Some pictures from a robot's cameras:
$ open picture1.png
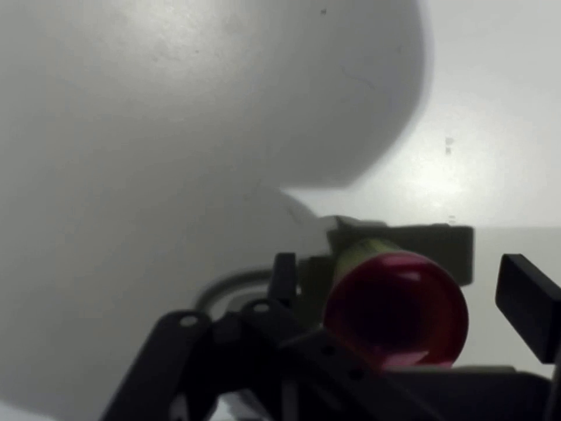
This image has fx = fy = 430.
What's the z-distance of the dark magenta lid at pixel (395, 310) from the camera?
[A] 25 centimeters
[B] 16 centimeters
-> [B]
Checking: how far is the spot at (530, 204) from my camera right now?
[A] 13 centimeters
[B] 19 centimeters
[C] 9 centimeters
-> [B]
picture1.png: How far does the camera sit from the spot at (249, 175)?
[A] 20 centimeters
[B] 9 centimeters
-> [A]
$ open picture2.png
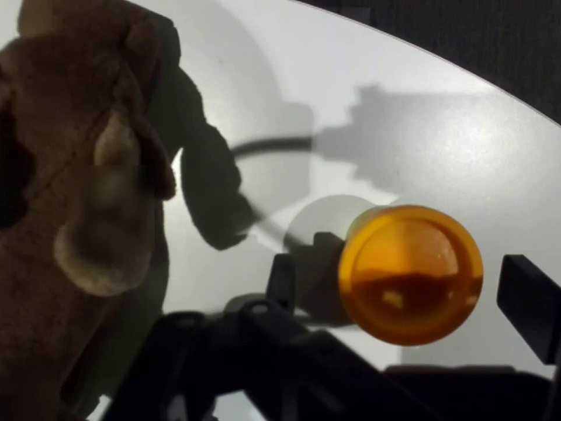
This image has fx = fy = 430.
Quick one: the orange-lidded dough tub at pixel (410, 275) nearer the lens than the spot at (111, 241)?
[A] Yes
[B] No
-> [B]
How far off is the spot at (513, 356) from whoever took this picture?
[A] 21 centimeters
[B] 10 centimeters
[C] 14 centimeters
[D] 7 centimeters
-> [A]
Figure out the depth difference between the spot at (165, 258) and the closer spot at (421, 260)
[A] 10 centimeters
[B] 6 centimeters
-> [B]
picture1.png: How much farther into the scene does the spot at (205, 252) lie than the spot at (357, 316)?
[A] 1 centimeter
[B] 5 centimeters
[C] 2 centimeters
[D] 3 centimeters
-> [B]
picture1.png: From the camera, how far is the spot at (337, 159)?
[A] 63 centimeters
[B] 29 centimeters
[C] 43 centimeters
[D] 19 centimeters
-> [D]
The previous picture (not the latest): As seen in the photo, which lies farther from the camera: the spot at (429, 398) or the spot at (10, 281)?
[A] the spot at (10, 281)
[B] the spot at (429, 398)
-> [A]
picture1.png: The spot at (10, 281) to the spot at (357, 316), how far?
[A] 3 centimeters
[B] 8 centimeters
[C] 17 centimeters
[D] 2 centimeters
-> [C]
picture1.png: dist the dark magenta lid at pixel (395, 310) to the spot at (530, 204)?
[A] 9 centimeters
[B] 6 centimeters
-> [A]
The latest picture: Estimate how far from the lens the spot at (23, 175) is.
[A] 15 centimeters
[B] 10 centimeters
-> [A]
